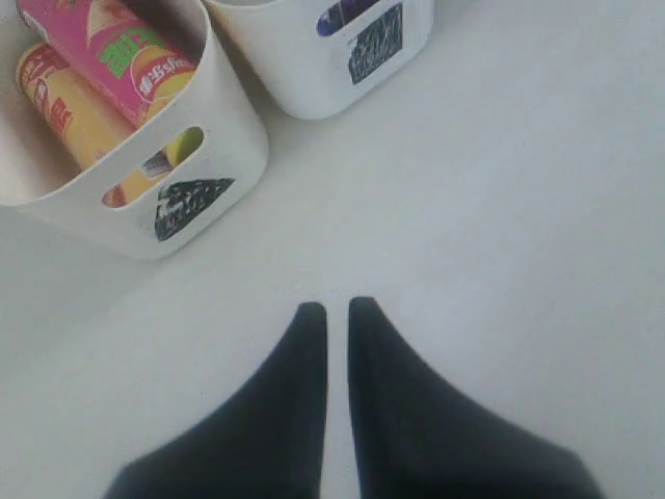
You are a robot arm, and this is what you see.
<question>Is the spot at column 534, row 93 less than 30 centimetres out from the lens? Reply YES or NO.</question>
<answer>NO</answer>
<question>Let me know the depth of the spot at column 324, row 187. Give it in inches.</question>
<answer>16.6 inches</answer>
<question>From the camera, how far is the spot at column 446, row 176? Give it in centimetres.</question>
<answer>40.1 centimetres</answer>
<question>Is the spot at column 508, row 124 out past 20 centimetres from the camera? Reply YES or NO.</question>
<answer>YES</answer>
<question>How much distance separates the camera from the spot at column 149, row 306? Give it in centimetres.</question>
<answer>41.9 centimetres</answer>
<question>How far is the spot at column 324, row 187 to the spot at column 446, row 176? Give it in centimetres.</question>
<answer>9.8 centimetres</answer>
